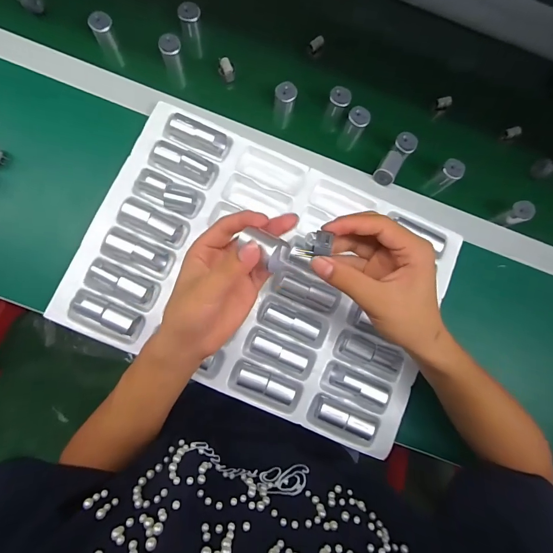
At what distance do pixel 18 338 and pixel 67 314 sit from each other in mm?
797

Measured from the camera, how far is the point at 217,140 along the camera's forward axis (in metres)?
0.481

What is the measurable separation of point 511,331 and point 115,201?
1.977ft

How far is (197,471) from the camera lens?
1.098 feet

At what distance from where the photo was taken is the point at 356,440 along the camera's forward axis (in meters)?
0.439

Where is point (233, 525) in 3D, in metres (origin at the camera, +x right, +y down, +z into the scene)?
(-0.034, 0.199, 0.280)

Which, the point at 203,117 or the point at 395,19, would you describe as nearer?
the point at 203,117

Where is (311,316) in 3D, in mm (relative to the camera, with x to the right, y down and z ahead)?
(45, 51, 450)

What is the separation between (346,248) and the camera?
322 millimetres

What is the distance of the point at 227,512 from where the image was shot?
302 millimetres

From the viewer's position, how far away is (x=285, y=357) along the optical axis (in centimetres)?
43.2

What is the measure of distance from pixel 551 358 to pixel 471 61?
74.6cm

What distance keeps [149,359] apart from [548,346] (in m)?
0.550

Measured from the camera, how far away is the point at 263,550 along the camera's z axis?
267 millimetres

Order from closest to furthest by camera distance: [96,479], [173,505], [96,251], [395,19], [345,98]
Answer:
1. [173,505]
2. [96,479]
3. [96,251]
4. [345,98]
5. [395,19]

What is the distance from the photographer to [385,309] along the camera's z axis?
11.32 inches

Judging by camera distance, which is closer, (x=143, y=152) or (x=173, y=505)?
(x=173, y=505)

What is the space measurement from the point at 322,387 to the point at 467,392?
6.66 inches

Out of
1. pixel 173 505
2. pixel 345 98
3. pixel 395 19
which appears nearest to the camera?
pixel 173 505

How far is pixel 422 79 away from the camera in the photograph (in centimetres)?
91.2

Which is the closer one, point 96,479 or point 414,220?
point 96,479

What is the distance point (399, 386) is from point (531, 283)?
0.873ft

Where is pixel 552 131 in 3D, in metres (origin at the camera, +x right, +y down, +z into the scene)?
(0.642, -0.336, 0.813)
